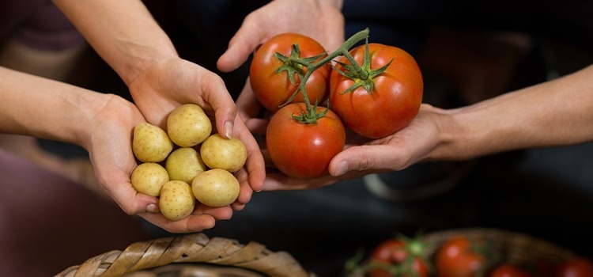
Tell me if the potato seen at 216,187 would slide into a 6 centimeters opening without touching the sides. yes
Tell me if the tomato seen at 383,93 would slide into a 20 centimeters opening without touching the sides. yes
